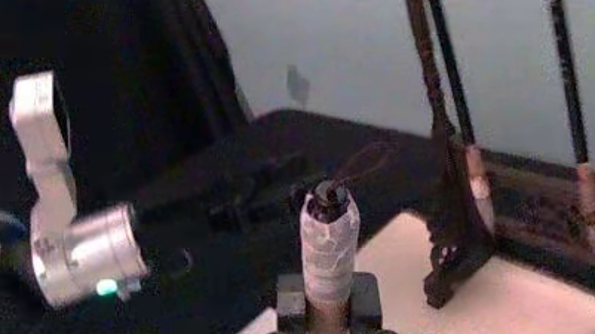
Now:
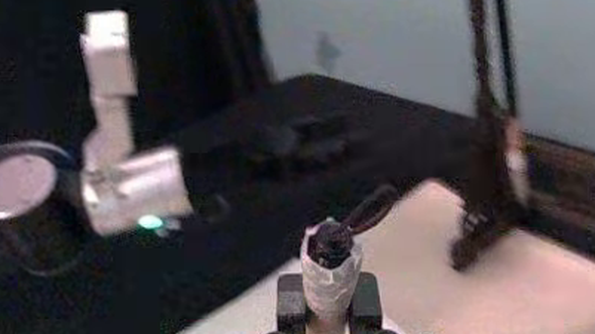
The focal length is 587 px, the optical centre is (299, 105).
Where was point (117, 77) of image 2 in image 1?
[49, 143]
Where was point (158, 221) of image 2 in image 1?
[114, 285]
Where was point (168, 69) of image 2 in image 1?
[139, 117]
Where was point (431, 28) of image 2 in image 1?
[393, 55]
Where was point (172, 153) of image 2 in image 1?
[121, 213]
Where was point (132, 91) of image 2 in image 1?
[65, 155]
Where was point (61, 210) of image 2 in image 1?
[11, 284]
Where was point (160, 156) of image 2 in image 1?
[109, 218]
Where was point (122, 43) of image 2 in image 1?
[48, 108]
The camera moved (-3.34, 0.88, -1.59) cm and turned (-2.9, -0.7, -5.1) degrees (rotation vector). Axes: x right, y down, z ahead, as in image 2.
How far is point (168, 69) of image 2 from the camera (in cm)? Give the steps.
Same point in image 1: (139, 117)
Lens distortion: small
Without the rotation = (139, 117) rotated by (2.9, 0.7, 5.1) degrees = (147, 73)
Disparity in x = 147 - 168 = -21 px
Pixels from centre = 147 - 299 = -152 px
Depth = (focal length · move right - pixels from centre · move ahead) / disparity = (587 · (-3.34) - (-152) · (-1.59)) / (-21) = (-1960.58 - 241.68) / (-21) = -2202.26 / (-21) = 104.9 cm
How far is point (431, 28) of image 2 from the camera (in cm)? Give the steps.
Same point in image 1: (393, 55)
Lens distortion: small
Without the rotation = (393, 55) rotated by (2.9, 0.7, 5.1) degrees = (406, 34)
Disparity in x = 406 - 431 = -25 px
Pixels from centre = 406 - 299 = 107 px
Depth = (focal length · move right - pixels from centre · move ahead) / disparity = (587 · (-3.34) - 107 · (-1.59)) / (-25) = (-1960.58 - (-170.13)) / (-25) = -1790.45 / (-25) = 71.6 cm
